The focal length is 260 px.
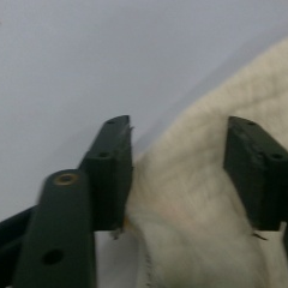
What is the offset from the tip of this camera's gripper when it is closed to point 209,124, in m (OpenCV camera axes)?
(0.011, -0.011, 0.001)

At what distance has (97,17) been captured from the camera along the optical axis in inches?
5.80

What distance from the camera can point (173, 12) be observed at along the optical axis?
0.142 meters

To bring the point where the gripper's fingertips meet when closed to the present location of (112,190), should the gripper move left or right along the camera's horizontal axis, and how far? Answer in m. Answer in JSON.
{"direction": "left", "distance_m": 0.027}

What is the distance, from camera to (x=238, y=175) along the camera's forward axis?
94 millimetres

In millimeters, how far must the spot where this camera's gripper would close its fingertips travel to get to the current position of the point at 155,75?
45

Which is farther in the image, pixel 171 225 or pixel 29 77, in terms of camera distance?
pixel 29 77

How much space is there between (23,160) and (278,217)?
4.40 inches

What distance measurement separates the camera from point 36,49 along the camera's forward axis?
0.146m

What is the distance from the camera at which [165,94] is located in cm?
12.9

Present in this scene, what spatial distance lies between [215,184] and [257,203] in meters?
0.028

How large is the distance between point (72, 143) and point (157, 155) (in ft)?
0.148

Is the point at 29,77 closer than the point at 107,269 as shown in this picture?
No

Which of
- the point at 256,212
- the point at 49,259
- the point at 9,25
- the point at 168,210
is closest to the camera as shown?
the point at 49,259

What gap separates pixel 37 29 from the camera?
0.491ft

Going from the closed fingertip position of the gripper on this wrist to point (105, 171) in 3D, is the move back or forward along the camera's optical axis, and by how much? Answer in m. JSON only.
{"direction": "back", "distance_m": 0.031}

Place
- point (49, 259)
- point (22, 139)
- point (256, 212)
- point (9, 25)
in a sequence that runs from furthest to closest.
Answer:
point (9, 25), point (22, 139), point (256, 212), point (49, 259)

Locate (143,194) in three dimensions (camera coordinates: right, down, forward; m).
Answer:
(0.000, 0.021, 0.105)

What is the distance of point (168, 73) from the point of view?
0.132 metres

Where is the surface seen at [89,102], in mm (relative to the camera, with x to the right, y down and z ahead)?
(-27, -21, 133)

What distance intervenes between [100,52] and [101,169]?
0.276 ft

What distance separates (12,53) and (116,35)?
0.058 m

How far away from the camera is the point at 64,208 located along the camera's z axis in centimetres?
6.7

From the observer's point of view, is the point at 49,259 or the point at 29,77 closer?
the point at 49,259

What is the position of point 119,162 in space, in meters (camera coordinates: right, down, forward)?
(-0.008, 0.006, 0.085)

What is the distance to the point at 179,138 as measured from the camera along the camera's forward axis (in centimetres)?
10.8

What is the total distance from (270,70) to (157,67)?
0.054 metres
